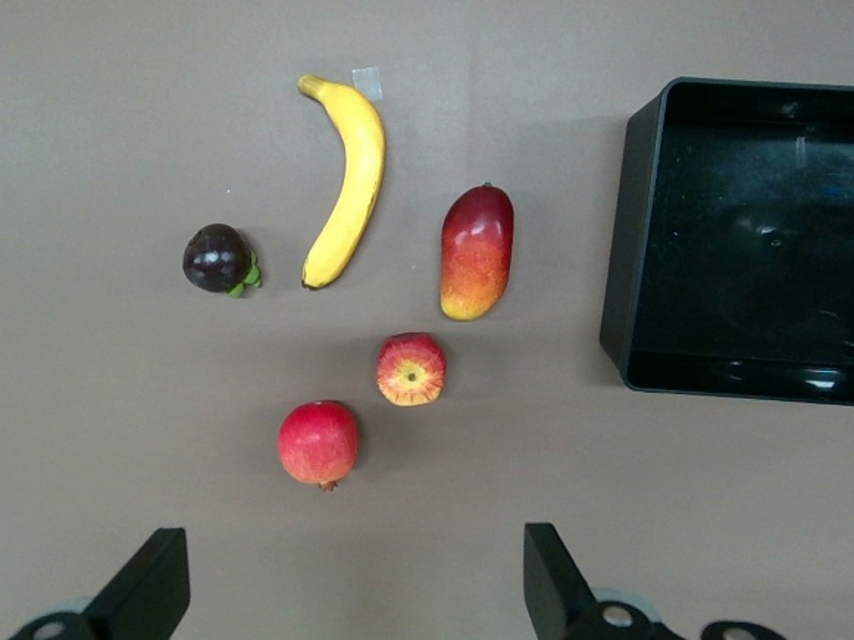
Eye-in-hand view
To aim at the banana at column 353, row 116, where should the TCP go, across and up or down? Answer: The move is 2.7 centimeters left and 21.1 centimeters up.
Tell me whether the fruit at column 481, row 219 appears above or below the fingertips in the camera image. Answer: The fruit at column 481, row 219 appears above the fingertips in the camera image.
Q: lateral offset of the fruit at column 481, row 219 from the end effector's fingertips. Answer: Probably 8.3 centimeters right.
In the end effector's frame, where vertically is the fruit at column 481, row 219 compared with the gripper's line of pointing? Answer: A correction of 12.1 centimeters up.
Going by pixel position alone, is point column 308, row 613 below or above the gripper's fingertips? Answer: Point column 308, row 613 appears below the gripper's fingertips in the picture.
